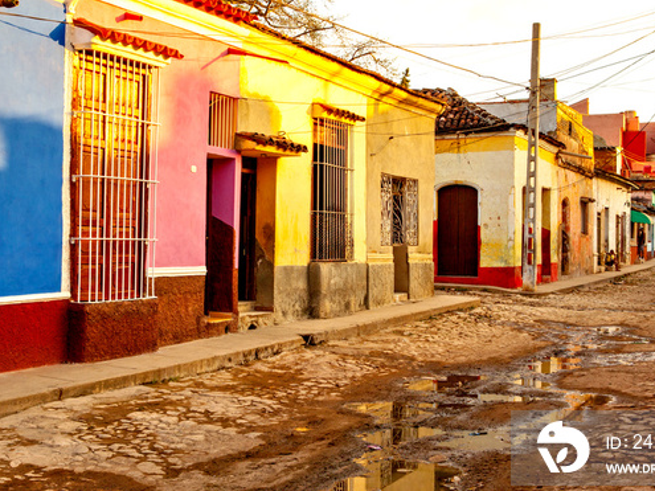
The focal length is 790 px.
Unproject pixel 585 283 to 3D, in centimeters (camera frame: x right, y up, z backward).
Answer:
(836, -125, -2598)

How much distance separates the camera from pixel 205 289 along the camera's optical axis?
11162mm

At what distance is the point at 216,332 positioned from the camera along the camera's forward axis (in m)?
10.5

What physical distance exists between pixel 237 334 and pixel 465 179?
1315 centimetres

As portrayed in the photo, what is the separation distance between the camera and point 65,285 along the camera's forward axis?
8246 mm

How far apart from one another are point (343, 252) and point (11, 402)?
26.4 ft

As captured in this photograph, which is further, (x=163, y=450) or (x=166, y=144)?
(x=166, y=144)

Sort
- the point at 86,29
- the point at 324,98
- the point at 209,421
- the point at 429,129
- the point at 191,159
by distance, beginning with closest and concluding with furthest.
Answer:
the point at 209,421 < the point at 86,29 < the point at 191,159 < the point at 324,98 < the point at 429,129

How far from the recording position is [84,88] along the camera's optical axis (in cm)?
837

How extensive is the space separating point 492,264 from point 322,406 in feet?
50.9

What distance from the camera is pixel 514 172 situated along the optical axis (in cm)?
2195

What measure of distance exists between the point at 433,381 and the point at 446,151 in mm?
14844

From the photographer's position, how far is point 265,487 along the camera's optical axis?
190 inches

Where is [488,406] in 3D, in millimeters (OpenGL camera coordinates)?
(1475, -1477, -7283)

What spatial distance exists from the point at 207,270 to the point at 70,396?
13.6 feet

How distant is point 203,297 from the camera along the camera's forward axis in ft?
33.7

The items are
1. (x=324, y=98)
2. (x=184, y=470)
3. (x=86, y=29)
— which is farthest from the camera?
(x=324, y=98)

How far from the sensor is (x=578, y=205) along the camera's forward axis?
1199 inches

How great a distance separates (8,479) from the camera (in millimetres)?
4810

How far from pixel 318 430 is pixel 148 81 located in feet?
15.9

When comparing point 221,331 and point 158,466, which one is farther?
point 221,331

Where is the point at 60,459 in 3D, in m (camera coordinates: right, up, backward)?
(-1.81, -1.45, -5.28)

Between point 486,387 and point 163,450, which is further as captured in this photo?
point 486,387
